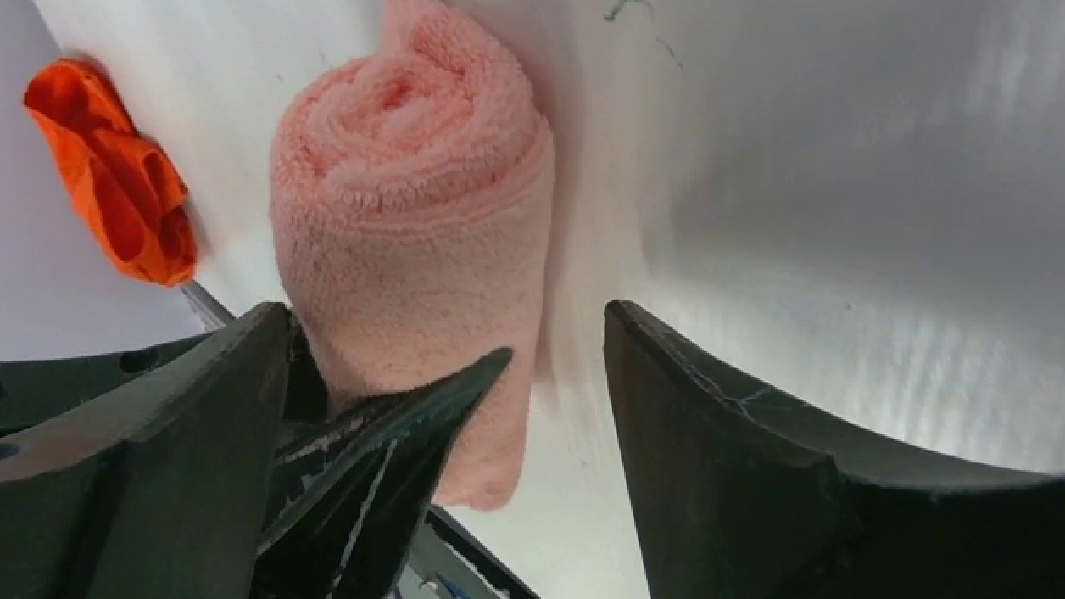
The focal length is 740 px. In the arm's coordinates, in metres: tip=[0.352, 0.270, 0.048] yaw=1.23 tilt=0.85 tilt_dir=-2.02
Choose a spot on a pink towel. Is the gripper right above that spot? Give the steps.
Pink towel: pixel (412, 162)
Spot straight below the gripper: (531, 252)
Error right in the picture ≈ -0.019 m
Error up in the picture ≈ 0.023 m
Picture right, in the arm's axes = (cos(yaw), sin(yaw)) = (cos(1.23), sin(1.23)) = (0.334, 0.942)
Picture up, in the arm's axes = (-sin(yaw), cos(yaw)) = (-0.942, 0.334)
Move = error right × picture right + error up × picture up = -0.019 × (0.334, 0.942) + 0.023 × (-0.942, 0.334) = (-0.028, -0.010) m
Goal = tip + move = (0.352, 0.270) + (-0.028, -0.010) = (0.324, 0.260) m
Distance to move = √((-0.028)² + (-0.010)²) = 0.030 m
Lined up (within 0.02 m)? 0.030 ≥ 0.02, so no
